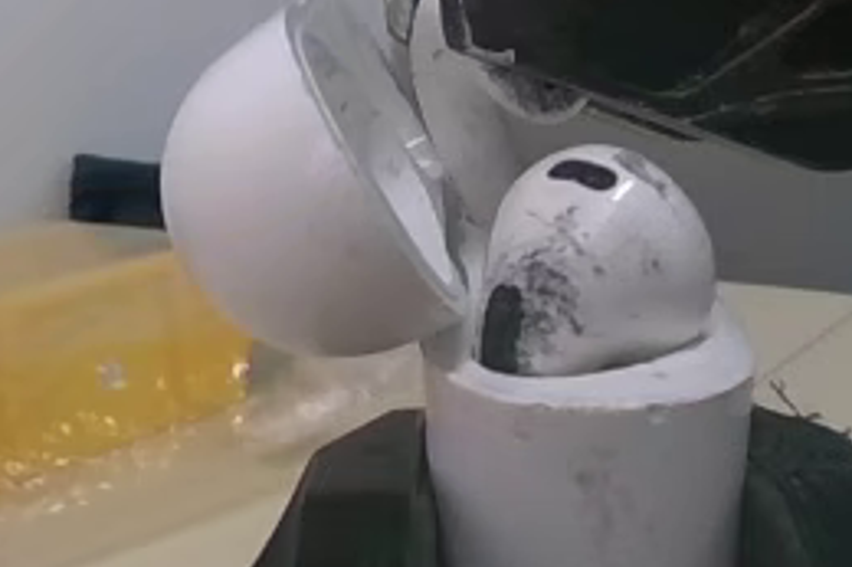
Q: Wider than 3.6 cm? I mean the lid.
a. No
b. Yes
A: a
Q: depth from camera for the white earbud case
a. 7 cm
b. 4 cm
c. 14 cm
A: a
